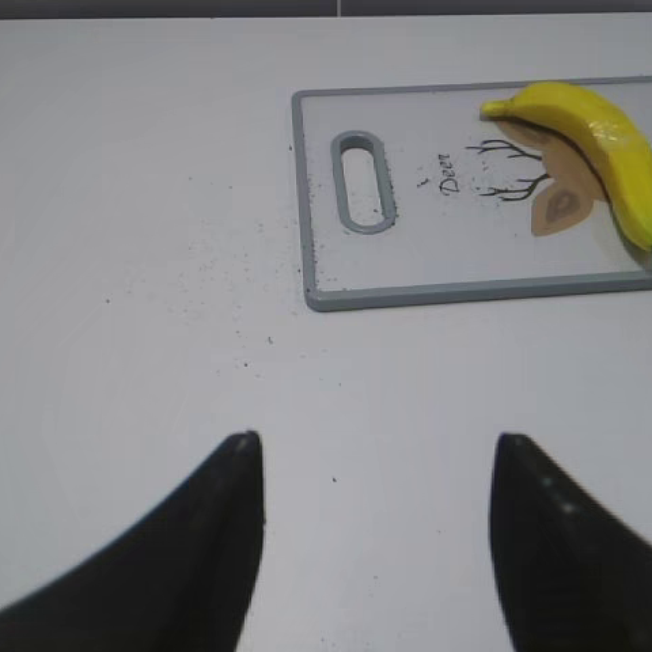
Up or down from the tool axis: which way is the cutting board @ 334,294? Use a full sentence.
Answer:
For pointing at the cutting board @ 334,294, the required vertical shift in the gripper's frame is down.
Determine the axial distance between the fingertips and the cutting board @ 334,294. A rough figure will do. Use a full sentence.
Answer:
In the gripper's forward direction, the gap from the tips to the cutting board @ 334,294 measures 30 centimeters.
